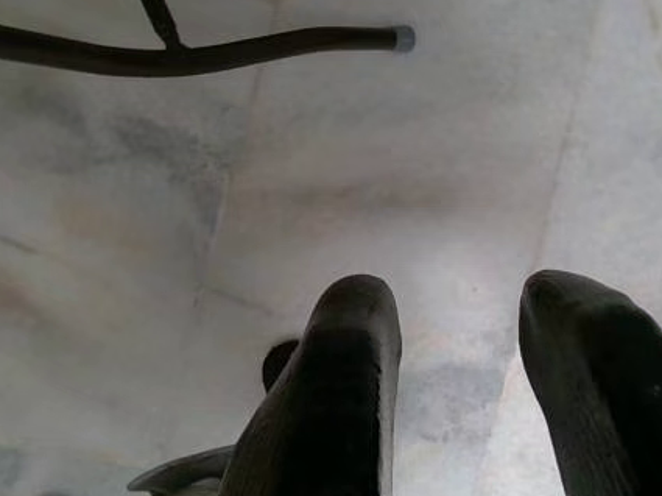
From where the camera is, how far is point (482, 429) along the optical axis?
624 millimetres

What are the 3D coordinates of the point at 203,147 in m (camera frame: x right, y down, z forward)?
(-0.133, -0.107, 0.678)

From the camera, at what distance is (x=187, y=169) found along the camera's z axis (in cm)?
67.8

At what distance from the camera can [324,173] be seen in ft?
2.170

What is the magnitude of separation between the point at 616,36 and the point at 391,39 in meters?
0.242

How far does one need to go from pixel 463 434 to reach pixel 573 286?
58.2cm

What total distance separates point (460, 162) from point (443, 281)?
0.126m

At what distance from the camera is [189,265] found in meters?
0.671

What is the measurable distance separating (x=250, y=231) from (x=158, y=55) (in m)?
0.210

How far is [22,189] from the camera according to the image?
0.700m

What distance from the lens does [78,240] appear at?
68.8cm

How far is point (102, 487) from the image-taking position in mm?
663

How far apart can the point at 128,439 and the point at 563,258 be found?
485mm

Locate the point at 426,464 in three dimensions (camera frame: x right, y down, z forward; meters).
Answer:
(0.098, 0.219, 0.629)

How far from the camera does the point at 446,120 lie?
2.139 feet

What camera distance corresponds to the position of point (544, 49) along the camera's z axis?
64.7 centimetres

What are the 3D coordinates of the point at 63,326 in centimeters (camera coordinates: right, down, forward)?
(-27.8, 8.2, 68.3)

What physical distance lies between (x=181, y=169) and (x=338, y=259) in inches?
7.58
